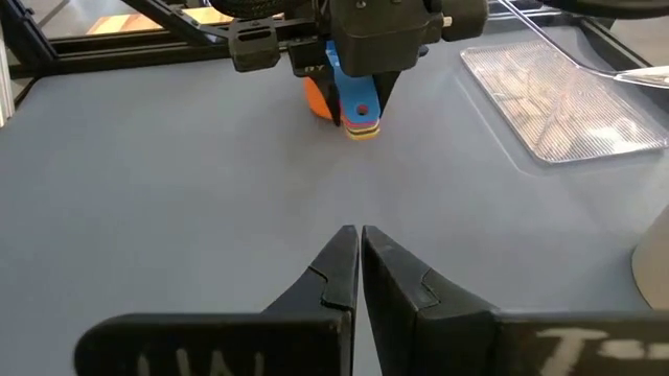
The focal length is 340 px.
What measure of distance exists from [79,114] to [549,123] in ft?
1.722

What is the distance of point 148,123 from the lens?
382mm

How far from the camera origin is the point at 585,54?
41.5 cm

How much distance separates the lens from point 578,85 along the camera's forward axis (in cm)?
38.2

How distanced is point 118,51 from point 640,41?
0.652m

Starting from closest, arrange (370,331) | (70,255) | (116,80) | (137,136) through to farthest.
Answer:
1. (370,331)
2. (70,255)
3. (137,136)
4. (116,80)

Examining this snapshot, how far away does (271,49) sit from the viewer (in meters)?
0.229

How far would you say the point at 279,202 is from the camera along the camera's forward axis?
301 millimetres

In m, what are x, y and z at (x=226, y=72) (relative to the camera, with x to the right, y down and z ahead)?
(-0.139, -0.151, 0.439)

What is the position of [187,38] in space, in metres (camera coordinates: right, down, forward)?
(-0.188, -0.194, 0.433)

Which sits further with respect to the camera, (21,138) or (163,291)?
(21,138)

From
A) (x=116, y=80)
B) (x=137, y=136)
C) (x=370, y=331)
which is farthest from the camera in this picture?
(x=116, y=80)

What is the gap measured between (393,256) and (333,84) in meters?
0.209

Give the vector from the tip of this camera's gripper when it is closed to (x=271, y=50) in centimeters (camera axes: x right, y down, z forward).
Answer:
(-5.3, -11.2, 12.0)

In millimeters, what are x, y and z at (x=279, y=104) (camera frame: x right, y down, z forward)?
(-62, -97, 390)

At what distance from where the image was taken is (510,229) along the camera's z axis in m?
0.271

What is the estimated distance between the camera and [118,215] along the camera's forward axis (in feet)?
0.991

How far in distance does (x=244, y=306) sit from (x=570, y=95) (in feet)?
1.300

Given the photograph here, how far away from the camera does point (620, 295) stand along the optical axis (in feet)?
0.760

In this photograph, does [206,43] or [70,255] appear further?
[206,43]

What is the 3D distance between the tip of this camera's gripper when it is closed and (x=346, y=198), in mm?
191

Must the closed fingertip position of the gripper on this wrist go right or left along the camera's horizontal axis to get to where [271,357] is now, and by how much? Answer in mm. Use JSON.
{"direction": "left", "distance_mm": 17}

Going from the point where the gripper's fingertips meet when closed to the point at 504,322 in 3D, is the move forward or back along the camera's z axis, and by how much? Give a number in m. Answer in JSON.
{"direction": "back", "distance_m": 0.072}

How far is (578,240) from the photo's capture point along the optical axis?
260 millimetres

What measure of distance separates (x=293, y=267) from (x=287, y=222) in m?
0.042

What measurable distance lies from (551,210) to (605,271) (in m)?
0.058

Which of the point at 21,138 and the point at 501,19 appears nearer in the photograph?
the point at 21,138
